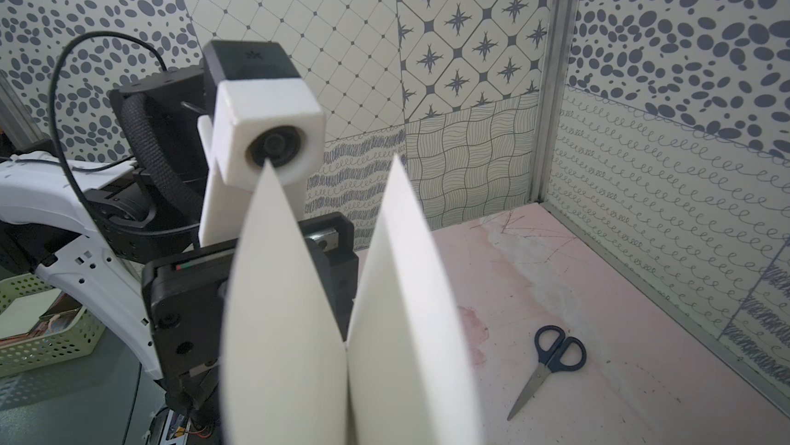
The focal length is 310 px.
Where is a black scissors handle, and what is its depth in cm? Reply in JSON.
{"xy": [548, 355], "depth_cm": 47.9}
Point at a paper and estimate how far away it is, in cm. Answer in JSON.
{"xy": [20, 315], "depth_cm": 69.4}
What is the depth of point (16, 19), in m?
0.488
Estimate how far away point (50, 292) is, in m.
0.740
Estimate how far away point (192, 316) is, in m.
0.124
